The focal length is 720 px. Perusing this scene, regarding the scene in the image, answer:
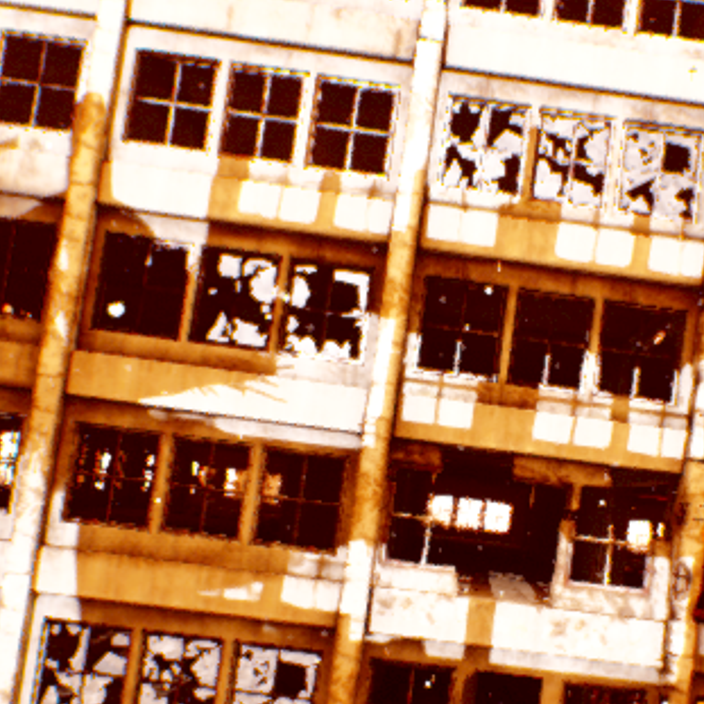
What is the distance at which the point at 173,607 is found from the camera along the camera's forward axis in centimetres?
1104

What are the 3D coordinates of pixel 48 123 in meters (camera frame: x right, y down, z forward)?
(-6.42, -4.78, 18.21)

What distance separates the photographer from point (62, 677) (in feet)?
48.7

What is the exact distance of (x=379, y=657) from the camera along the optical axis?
1065 centimetres

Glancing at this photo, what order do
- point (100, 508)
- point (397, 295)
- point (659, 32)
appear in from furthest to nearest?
point (100, 508)
point (659, 32)
point (397, 295)

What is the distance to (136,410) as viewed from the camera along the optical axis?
1189 cm

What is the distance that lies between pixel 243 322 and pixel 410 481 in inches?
250

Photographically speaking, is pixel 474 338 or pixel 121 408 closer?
pixel 121 408

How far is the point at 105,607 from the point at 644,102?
38.3 feet

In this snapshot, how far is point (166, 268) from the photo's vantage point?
16.6 metres

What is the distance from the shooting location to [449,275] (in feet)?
38.5

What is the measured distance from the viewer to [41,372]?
11982mm

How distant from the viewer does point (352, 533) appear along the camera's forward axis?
10.8m

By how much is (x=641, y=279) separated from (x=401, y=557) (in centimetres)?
951

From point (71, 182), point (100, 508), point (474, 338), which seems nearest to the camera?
point (71, 182)

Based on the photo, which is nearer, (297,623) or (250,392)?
(297,623)

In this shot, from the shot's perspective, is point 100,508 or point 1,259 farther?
point 100,508

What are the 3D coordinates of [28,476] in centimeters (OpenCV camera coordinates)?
(-476, 198, 1167)

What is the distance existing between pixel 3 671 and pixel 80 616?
4.16 ft

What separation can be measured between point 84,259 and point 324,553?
19.2 ft

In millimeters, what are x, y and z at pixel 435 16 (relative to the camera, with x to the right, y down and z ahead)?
(1447, -5166, 12334)

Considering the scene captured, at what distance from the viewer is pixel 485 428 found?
36.1 feet

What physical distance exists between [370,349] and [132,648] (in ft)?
19.1
